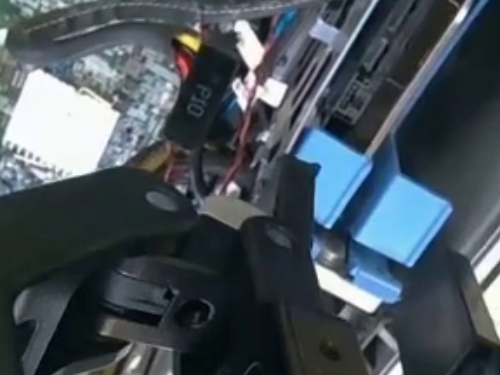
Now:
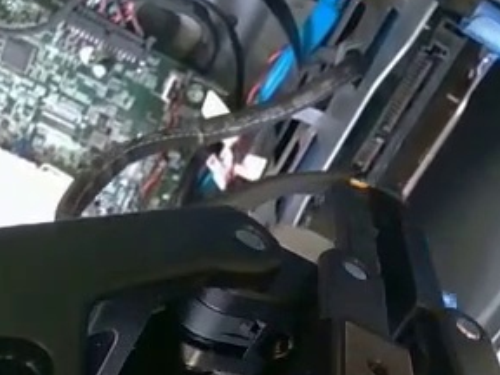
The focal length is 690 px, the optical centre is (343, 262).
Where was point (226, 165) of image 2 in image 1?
[249, 88]
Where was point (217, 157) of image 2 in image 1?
[242, 80]
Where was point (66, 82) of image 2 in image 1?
hidden
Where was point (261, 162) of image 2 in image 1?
[283, 88]
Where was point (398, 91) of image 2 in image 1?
out of view
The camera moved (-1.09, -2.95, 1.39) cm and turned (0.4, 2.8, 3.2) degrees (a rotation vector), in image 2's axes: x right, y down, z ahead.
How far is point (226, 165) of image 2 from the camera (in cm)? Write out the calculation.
In image 1: (249, 88)
Lens distortion: small
With the camera's turn undone = (249, 88) rotated by (-0.4, -2.8, -3.2) degrees = (205, 98)
Disparity in y = 98 - 165 = -67 px
Pixels from centre = 98 - 262 = -164 px
Depth = (focal length * move down - pixels from centre * move ahead) / disparity = (690 * (-2.95) - (-164) * 1.39) / (-67) = (-2035.5 - (-227.96)) / (-67) = -1807.54 / (-67) = 27.0 cm
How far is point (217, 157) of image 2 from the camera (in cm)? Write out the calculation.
In image 1: (242, 80)
Lens distortion: small
With the camera's turn undone = (242, 80) rotated by (-0.4, -2.8, -3.2) degrees = (198, 90)
Disparity in y = 90 - 157 = -67 px
Pixels from centre = 90 - 262 = -172 px
Depth = (focal length * move down - pixels from centre * move ahead) / disparity = (690 * (-2.95) - (-172) * 1.39) / (-67) = (-2035.5 - (-239.08)) / (-67) = -1796.42 / (-67) = 26.8 cm
